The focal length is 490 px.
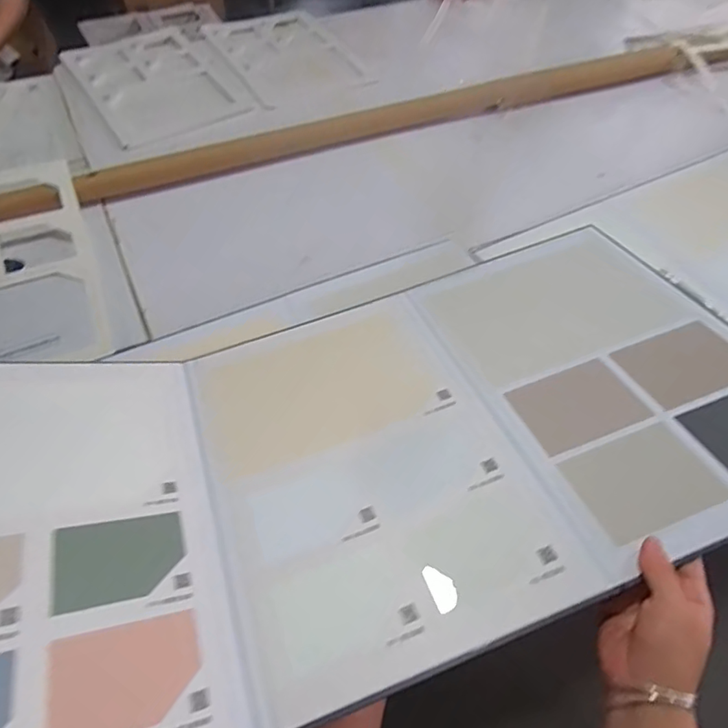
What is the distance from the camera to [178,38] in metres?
1.08

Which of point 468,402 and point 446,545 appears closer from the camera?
point 446,545

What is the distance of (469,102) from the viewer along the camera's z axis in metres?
1.00

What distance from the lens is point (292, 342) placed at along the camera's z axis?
1.892ft

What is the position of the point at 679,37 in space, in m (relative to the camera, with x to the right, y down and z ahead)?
(0.715, -0.745, 1.183)

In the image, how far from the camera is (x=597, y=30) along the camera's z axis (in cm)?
136.4

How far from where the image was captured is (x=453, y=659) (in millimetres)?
364

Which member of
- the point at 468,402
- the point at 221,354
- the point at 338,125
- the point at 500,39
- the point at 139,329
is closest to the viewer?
the point at 468,402

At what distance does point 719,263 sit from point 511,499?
2.004ft

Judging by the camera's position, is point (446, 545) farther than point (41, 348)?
No

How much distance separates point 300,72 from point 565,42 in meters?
0.78

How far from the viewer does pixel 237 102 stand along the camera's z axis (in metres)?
0.95

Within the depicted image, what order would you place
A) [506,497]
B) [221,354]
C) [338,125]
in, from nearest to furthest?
[506,497] → [221,354] → [338,125]

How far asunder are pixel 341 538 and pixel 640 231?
0.69 meters

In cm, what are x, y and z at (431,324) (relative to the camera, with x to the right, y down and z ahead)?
(7.9, -4.7, 59.9)

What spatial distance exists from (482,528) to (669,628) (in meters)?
0.14

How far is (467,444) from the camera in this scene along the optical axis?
473 mm

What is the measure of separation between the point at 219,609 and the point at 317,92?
0.99 meters

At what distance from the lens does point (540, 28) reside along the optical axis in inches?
53.64

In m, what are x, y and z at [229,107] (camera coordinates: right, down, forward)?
(-0.258, -0.491, 0.936)

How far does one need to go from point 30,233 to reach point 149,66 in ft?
1.73

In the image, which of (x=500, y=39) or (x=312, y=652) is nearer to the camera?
(x=312, y=652)

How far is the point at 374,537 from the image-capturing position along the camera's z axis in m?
0.43
